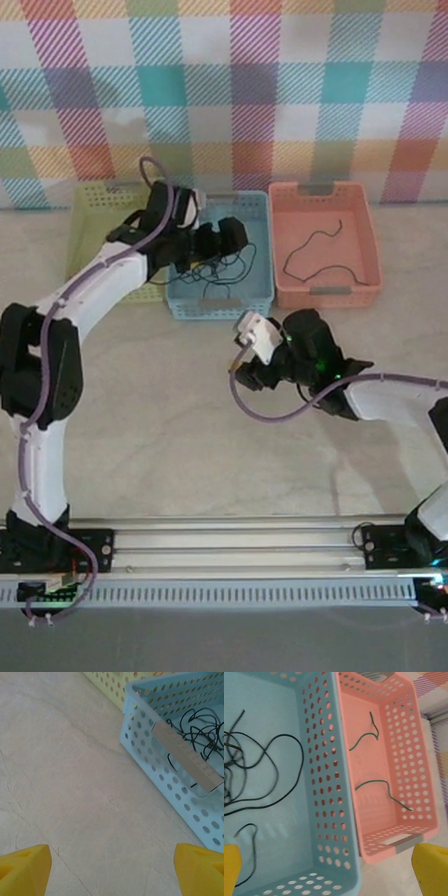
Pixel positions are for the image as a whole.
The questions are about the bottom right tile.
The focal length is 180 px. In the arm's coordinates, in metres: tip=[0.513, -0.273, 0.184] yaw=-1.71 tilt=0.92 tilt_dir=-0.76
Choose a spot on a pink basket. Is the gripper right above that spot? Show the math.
Pink basket: pixel (411, 755)
Spot straight below the gripper: (245, 842)
Error right in the image ~ 0.279 m
Error up in the image ~ 0.152 m
Image right, in the arm's axes = (cos(yaw), sin(yaw)) = (cos(-1.71), sin(-1.71)) = (-0.139, -0.990)
Image up, in the arm's axes = (-sin(yaw), cos(yaw)) = (0.990, -0.139)
Move = error right * image right + error up * image up = 0.279 * (-0.139, -0.990) + 0.152 * (0.990, -0.139) = (0.112, -0.297) m
Goal = tip + move = (0.513, -0.273) + (0.112, -0.297) = (0.625, -0.570) m
Distance to move = sqrt(0.112**2 + (-0.297)**2) = 0.317 m
Lined up (within 0.02 m)? 0.317 >= 0.02, so no
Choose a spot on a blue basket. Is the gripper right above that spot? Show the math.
Blue basket: pixel (327, 788)
Spot straight below the gripper: (245, 842)
Error right in the image ~ 0.079 m
Error up in the image ~ 0.064 m
Image right, in the arm's axes = (cos(yaw), sin(yaw)) = (cos(-1.71), sin(-1.71)) = (-0.139, -0.990)
Image up, in the arm's axes = (-sin(yaw), cos(yaw)) = (0.990, -0.139)
Move = error right * image right + error up * image up = 0.079 * (-0.139, -0.990) + 0.064 * (0.990, -0.139) = (0.052, -0.087) m
Goal = tip + move = (0.513, -0.273) + (0.052, -0.087) = (0.565, -0.360) m
Distance to move = sqrt(0.052**2 + (-0.087)**2) = 0.101 m
Lined up (within 0.02 m)? 0.101 >= 0.02, so no
